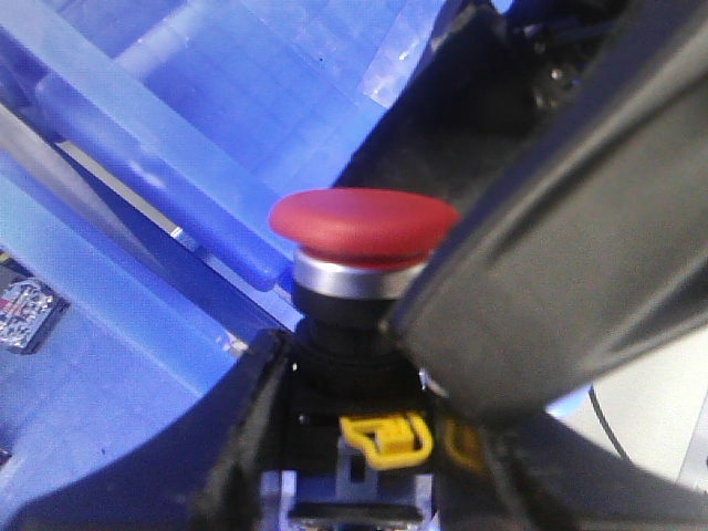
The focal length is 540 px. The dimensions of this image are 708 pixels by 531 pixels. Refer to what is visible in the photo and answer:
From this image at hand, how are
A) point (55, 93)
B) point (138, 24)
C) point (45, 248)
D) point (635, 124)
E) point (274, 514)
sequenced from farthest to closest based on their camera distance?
point (138, 24) > point (55, 93) > point (45, 248) > point (274, 514) > point (635, 124)

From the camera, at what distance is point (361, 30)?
1.323 feet

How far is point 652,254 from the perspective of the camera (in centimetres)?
6.8

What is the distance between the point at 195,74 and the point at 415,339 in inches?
12.91

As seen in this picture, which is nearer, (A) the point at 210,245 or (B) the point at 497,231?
(B) the point at 497,231

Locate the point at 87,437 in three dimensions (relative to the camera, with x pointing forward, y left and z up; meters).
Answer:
(0.291, 0.142, -0.104)

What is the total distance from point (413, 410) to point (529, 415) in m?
0.033

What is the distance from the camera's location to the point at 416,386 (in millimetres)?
112

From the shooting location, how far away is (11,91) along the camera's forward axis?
28.8 cm

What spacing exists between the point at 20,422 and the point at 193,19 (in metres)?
0.263

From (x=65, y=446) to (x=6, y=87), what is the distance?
18.9 centimetres

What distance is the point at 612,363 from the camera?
0.242 ft

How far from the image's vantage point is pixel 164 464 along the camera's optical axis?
0.069m

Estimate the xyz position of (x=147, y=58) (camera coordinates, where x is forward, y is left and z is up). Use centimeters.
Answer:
(34.9, 13.2, 11.7)

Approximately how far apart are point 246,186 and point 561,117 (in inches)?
5.23

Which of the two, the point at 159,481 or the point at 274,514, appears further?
the point at 274,514

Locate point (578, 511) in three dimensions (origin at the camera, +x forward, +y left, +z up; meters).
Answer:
(0.058, -0.024, -0.029)

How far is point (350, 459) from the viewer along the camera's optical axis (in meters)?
0.106

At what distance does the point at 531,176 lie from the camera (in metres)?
0.066

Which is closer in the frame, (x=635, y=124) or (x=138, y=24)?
(x=635, y=124)

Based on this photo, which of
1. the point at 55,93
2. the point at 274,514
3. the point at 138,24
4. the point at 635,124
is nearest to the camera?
the point at 635,124

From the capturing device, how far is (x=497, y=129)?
13.4 cm

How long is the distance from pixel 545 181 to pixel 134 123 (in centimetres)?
15.3
